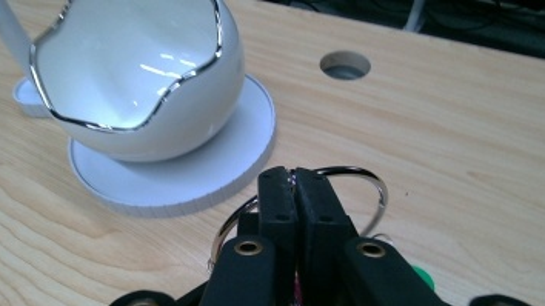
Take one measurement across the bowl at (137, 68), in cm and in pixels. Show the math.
Real size ≈ 13.2 cm
Edges: (34, 80), (242, 80)
Size in pixels = 242 - 34 = 208 px
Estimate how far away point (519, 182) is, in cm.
23.7
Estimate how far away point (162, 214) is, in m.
0.23
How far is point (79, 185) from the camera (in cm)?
25.9
